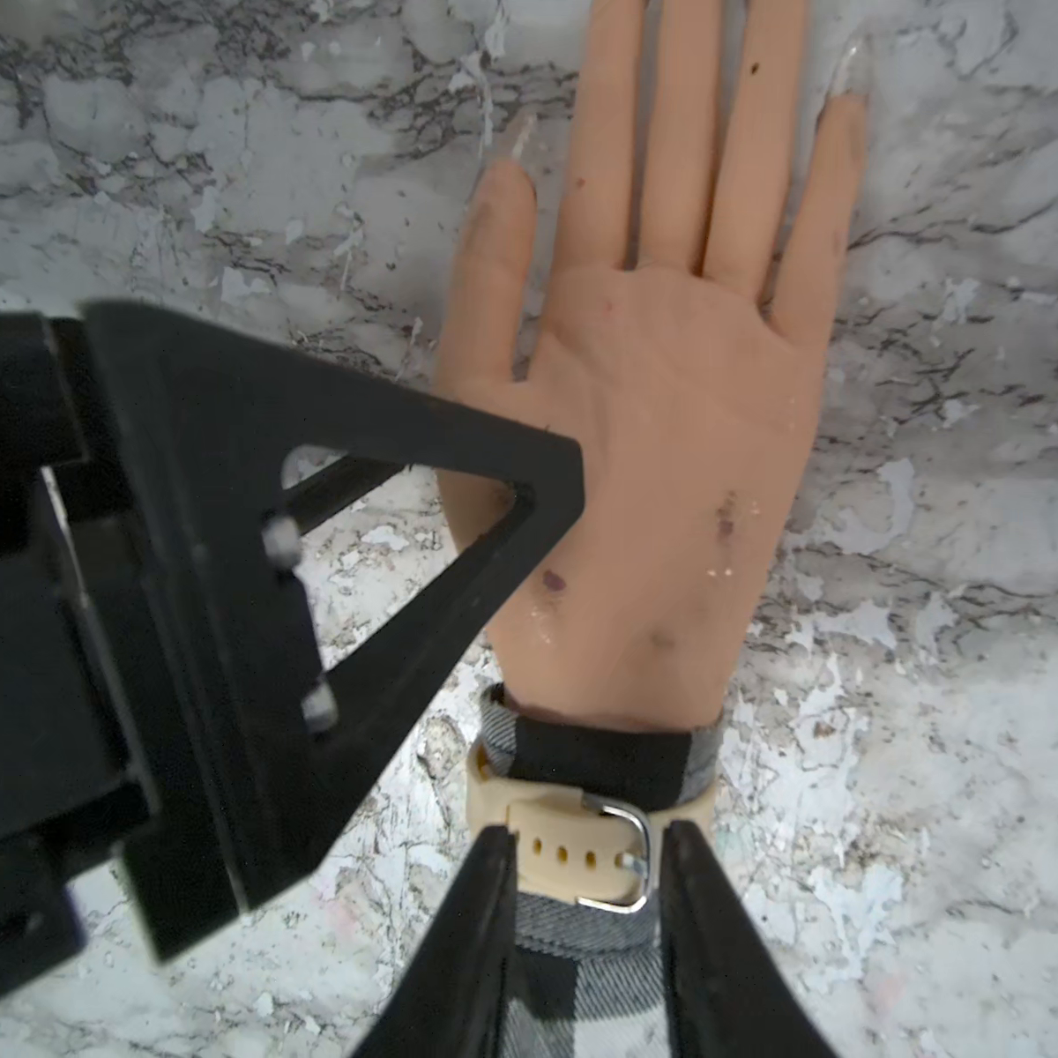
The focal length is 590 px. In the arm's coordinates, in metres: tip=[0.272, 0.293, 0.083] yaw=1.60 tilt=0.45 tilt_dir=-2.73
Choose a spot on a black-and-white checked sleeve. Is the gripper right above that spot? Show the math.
Black-and-white checked sleeve: pixel (592, 988)
Where the gripper would land: (622, 702)
Offset right in the picture: about 0.000 m
Offset up in the picture: about -0.036 m
Picture right, in the arm's axes = (cos(yaw), sin(yaw)) = (cos(1.60), sin(1.60)) = (-0.029, 1.000)
Picture up, in the arm's axes = (-sin(yaw), cos(yaw)) = (-1.000, -0.029)
Move = offset right * picture right + offset up * picture up = 0.000 * (-0.029, 1.000) + (-0.036) * (-1.000, -0.029) = (0.036, 0.001) m
Target = tip + move = (0.272, 0.293) + (0.036, 0.001) = (0.308, 0.294) m
Distance to move = sqrt(0.036^2 + 0.001^2) = 0.036 m
Lined up (within 0.02 m)? 0.036 >= 0.02, so no
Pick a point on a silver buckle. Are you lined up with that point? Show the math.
Silver buckle: pixel (632, 862)
Where the gripper would land: (622, 702)
Offset right in the picture: about 0.008 m
Offset up in the picture: about -0.011 m
Picture right, in the arm's axes = (cos(yaw), sin(yaw)) = (cos(1.60), sin(1.60)) = (-0.029, 1.000)
Picture up, in the arm's axes = (-sin(yaw), cos(yaw)) = (-1.000, -0.029)
Move = offset right * picture right + offset up * picture up = 0.008 * (-0.029, 1.000) + (-0.011) * (-1.000, -0.029) = (0.011, 0.008) m
Target = tip + move = (0.272, 0.293) + (0.011, 0.008) = (0.283, 0.301) m
Distance to move = sqrt(0.011^2 + 0.008^2) = 0.014 m
Lined up (within 0.02 m)? 0.014 < 0.02, so yes
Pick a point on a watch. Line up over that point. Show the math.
Watch: pixel (575, 857)
Where the gripper would land: (622, 702)
Offset right in the picture: about -0.003 m
Offset up in the picture: about -0.011 m
Picture right, in the arm's axes = (cos(yaw), sin(yaw)) = (cos(1.60), sin(1.60)) = (-0.029, 1.000)
Picture up, in the arm's axes = (-sin(yaw), cos(yaw)) = (-1.000, -0.029)
Move = offset right * picture right + offset up * picture up = -0.003 * (-0.029, 1.000) + (-0.011) * (-1.000, -0.029) = (0.011, -0.003) m
Target = tip + move = (0.272, 0.293) + (0.011, -0.003) = (0.283, 0.290) m
Distance to move = sqrt(0.011^2 + (-0.003)^2) = 0.011 m
Already lined up (within 0.02 m)? 0.011 < 0.02, so yes
